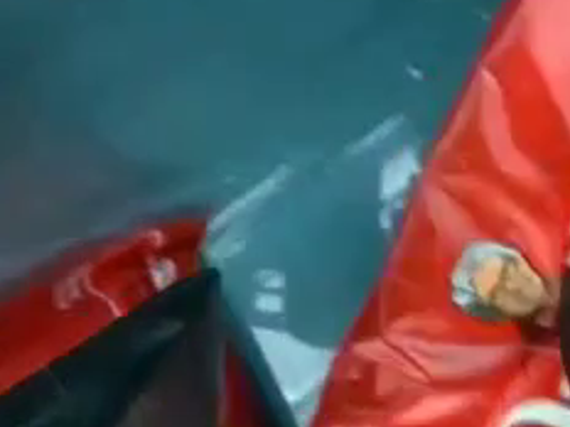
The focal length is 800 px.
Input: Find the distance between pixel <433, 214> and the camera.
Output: Roughly 10.7 cm.
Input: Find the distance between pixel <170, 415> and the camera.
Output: Roughly 8.1 cm.
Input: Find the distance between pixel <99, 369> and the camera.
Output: Roughly 7.7 cm.
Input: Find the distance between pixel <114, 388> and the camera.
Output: Roughly 7.2 cm.
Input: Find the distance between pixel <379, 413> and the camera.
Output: Roughly 10.7 cm.
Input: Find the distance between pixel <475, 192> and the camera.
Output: Roughly 10.7 cm.
